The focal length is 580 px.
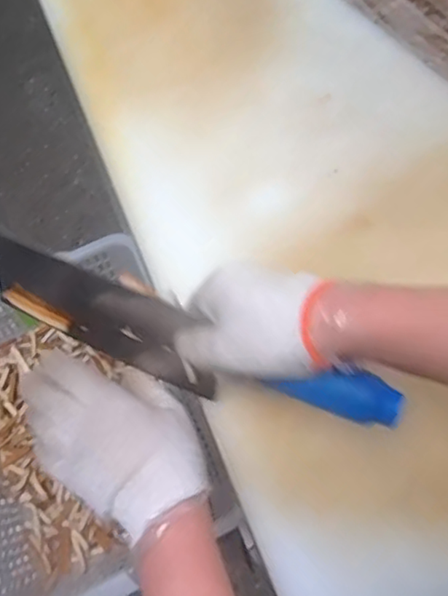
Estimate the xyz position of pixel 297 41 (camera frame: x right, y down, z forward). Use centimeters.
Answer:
(7.7, -27.0, 57.6)

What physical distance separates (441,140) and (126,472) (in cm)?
41.0

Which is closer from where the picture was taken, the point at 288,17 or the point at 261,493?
the point at 261,493

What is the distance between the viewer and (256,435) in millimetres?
462

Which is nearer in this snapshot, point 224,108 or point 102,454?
point 102,454

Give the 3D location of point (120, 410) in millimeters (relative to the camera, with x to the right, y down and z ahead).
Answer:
(-74, 76, 425)

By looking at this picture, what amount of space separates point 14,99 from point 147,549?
142.5cm

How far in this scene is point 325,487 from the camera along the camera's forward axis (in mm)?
459

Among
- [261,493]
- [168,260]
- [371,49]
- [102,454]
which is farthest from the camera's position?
[371,49]

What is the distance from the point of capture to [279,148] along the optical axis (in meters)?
0.545

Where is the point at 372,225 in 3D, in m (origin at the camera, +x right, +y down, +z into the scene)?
(0.133, -0.068, 0.527)

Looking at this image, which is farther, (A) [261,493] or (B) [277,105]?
(B) [277,105]

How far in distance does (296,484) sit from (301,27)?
0.442m

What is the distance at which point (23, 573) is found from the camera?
2.747 feet

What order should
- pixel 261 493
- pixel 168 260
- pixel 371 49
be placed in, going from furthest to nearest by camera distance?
pixel 371 49 > pixel 168 260 > pixel 261 493

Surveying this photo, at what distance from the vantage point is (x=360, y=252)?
525mm

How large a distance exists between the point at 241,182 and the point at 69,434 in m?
0.268

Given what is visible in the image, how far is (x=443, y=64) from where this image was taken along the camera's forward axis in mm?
560

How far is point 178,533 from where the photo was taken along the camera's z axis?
381 mm

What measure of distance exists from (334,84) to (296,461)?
356mm

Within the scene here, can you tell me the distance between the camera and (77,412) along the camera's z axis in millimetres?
427

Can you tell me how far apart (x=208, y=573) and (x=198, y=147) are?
35.4 centimetres

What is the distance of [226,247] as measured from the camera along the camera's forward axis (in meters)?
0.529
